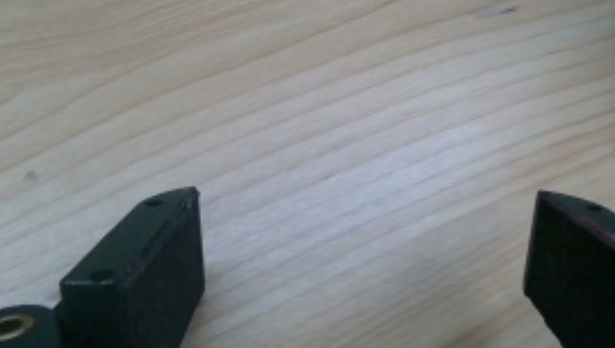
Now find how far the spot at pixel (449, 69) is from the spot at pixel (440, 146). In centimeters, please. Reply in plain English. The distance of the spot at pixel (440, 146) from the spot at pixel (449, 69) is about 3.0 centimetres.
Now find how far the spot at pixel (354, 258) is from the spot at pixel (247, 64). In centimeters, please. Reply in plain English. The distance of the spot at pixel (247, 64) from the spot at pixel (354, 258) is about 6.4 centimetres.
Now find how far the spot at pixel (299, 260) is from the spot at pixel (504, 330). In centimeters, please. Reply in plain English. The distance of the spot at pixel (504, 330) from the spot at pixel (299, 260) is about 4.9 centimetres.
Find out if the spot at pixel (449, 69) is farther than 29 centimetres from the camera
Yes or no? no
